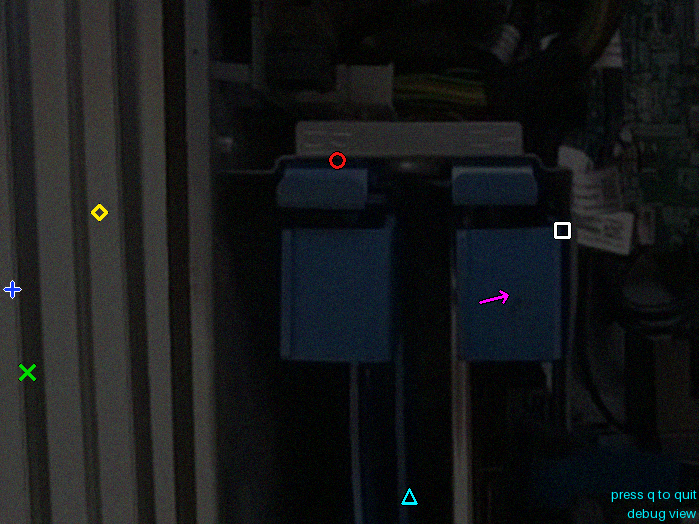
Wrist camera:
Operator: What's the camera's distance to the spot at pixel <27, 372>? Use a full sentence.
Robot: From where the picture was taken, the spot at pixel <27, 372> is about 35.2 cm away.
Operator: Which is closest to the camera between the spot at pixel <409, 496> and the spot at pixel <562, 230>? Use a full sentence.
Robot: Between the spot at pixel <409, 496> and the spot at pixel <562, 230>, the one more in the foreground is the spot at pixel <562, 230>.
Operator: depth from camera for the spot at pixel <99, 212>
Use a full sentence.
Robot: The camera is separated from the spot at pixel <99, 212> by 34.5 cm.
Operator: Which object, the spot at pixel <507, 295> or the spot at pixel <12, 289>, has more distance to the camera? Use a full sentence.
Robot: Comparing the spot at pixel <12, 289> and the spot at pixel <507, 295>, the more distant object is the spot at pixel <12, 289>.
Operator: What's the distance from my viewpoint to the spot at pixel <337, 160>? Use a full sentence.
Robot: The spot at pixel <337, 160> sits 17.2 cm from the camera.
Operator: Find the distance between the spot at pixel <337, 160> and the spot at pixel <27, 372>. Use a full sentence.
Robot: Going straight from the spot at pixel <337, 160> to the spot at pixel <27, 372> covers 22.5 cm.
